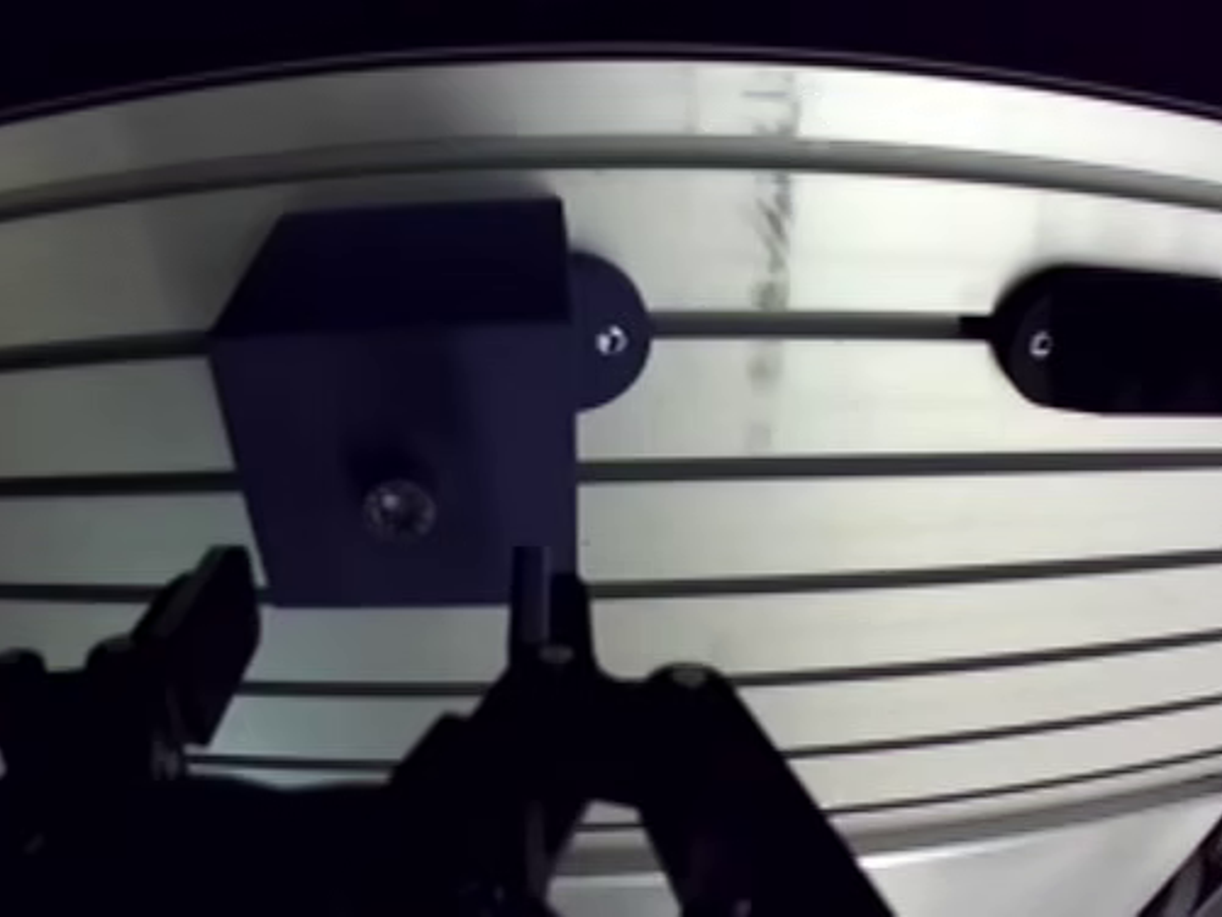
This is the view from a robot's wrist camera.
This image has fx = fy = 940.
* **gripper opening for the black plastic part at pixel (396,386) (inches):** 2.9
